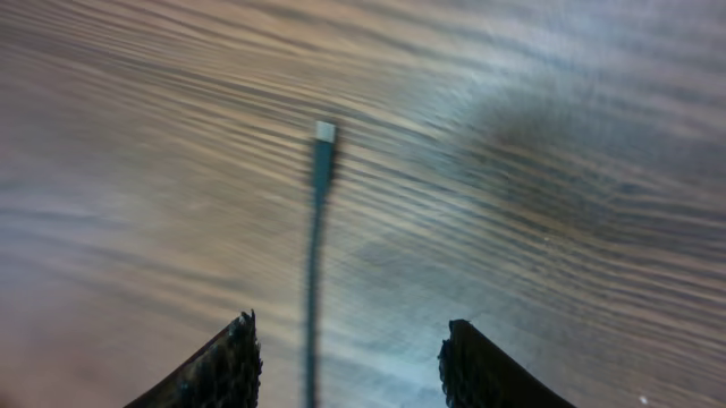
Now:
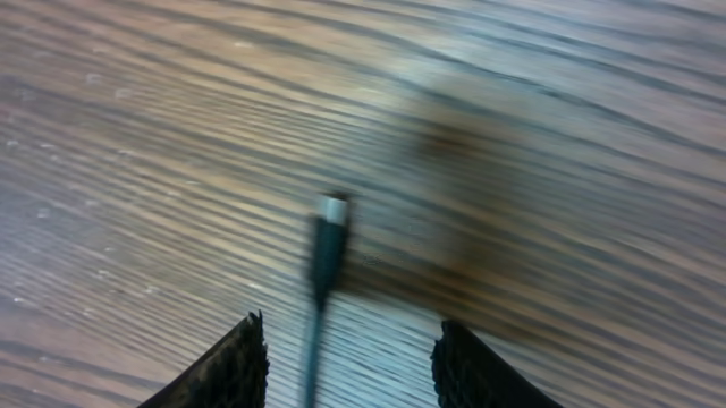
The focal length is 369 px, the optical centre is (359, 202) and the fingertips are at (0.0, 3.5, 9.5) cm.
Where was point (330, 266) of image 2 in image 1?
[324, 175]
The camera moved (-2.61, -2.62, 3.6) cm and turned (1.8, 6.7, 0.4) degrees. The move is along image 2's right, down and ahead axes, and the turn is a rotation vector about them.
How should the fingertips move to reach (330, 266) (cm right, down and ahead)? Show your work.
Match in image 1: (324, 175)
Lens distortion: small
With the camera's turn undone = (324, 175) rotated by (-1.8, -6.7, -0.4) degrees = (280, 187)
Parallax in y = 187 - 266 = -79 px
Pixels from centre = 187 - 202 = -15 px
Depth = (focal length * move down - pixels from centre * move ahead) / parallax = (369 * (-2.62) - (-15) * 3.6) / (-79) = (-966.78 - (-54)) / (-79) = -912.78 / (-79) = 11.6 cm
Right of the camera = (x - centre x) * depth / focal length = (330 - 359) * 11.6 / 369 = -0.9 cm
Down from the camera = (y - centre y) * depth / focal length = (266 - 202) * 11.6 / 369 = 2.0 cm
From the fingertips = (right, down, depth) - fingertips = (-0.9, 2.0, 11.6) - (0.0, 3.5, 9.5) = (-0.9, -1.5, 2.1) cm
Between the fingers? no
